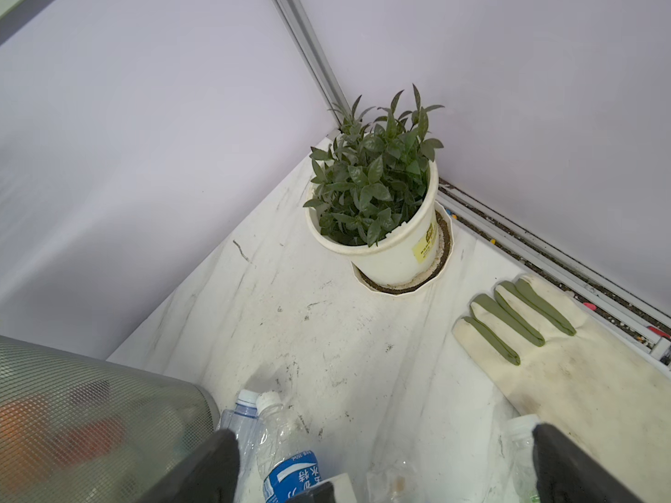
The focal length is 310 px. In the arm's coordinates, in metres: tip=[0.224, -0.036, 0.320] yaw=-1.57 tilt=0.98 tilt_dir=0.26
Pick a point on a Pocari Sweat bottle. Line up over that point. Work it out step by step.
Pocari Sweat bottle: pixel (397, 500)
Where the gripper would land: (475, 434)
Error right in the image ≈ -0.096 m
Error up in the image ≈ -0.062 m
Image right, in the arm's axes = (cos(yaw), sin(yaw)) = (cos(-1.57), sin(-1.57)) = (0.001, -1.000)
Image up, in the arm's axes = (-sin(yaw), cos(yaw)) = (1.000, 0.001)
Move = error right × image right + error up × image up = -0.096 × (0.001, -1.000) + (-0.062) × (1.000, 0.001) = (-0.062, 0.096) m
Target = tip + move = (0.224, -0.036) + (-0.062, 0.096) = (0.162, 0.060) m
Distance to move = √((-0.062)² + 0.096²) = 0.114 m
Lined up to begin with (within 0.02 m)? 0.114 ≥ 0.02, so no
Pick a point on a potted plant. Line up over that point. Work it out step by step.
Potted plant: pixel (369, 205)
Where the gripper would land: (475, 434)
Error right in the image ≈ -0.061 m
Error up in the image ≈ 0.195 m
Image right, in the arm's axes = (cos(yaw), sin(yaw)) = (cos(-1.57), sin(-1.57)) = (0.001, -1.000)
Image up, in the arm's axes = (-sin(yaw), cos(yaw)) = (1.000, 0.001)
Move = error right × image right + error up × image up = -0.061 × (0.001, -1.000) + 0.195 × (1.000, 0.001) = (0.195, 0.061) m
Target = tip + move = (0.224, -0.036) + (0.195, 0.061) = (0.419, 0.025) m
Distance to move = √(0.195² + 0.061²) = 0.204 m
Lined up to begin with (within 0.02 m)? 0.204 ≥ 0.02, so no
